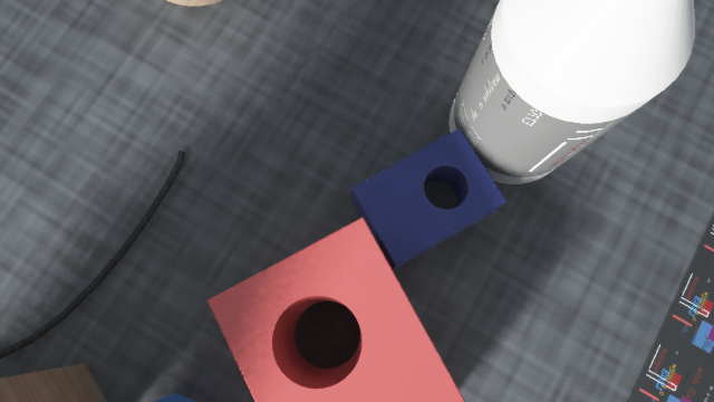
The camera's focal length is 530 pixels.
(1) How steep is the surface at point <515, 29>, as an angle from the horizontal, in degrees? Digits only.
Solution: 56
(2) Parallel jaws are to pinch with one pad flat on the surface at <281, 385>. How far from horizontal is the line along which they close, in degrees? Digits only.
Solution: 90
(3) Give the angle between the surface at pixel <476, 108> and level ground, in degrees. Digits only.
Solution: 90
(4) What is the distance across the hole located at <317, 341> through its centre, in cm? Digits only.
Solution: 3
